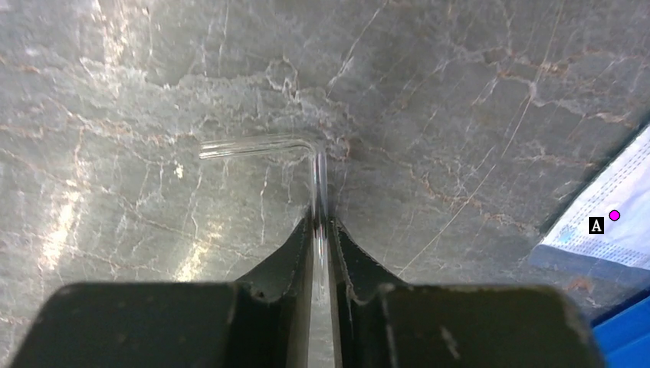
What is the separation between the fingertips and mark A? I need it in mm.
About 143 mm.
